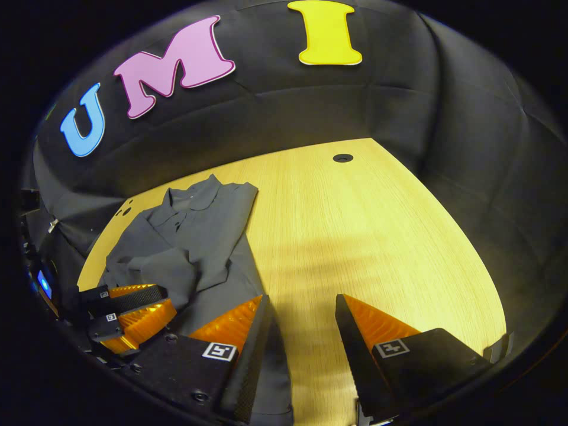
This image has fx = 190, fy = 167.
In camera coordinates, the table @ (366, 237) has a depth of 252 mm.
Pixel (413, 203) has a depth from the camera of 277 mm.
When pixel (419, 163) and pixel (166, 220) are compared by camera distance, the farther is pixel (419, 163).
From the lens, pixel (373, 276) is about 203 mm away.
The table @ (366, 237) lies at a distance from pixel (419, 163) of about 493 mm.
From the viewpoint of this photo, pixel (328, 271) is 228 mm away.
